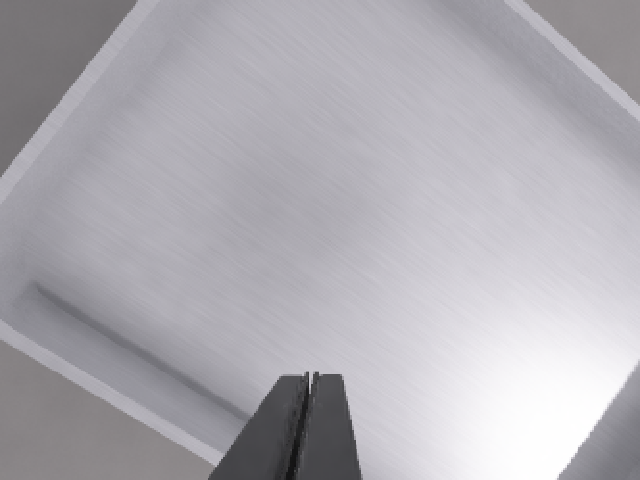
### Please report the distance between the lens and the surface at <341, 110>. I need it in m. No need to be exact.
Around 0.19 meters

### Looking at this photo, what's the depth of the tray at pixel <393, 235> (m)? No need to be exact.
Around 0.20 meters

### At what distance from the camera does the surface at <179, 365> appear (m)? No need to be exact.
Around 0.20 meters

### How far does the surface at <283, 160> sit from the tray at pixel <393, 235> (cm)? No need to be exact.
Around 5 centimeters

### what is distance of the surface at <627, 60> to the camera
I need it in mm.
Around 190 millimeters

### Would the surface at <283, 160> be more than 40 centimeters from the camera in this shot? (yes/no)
No

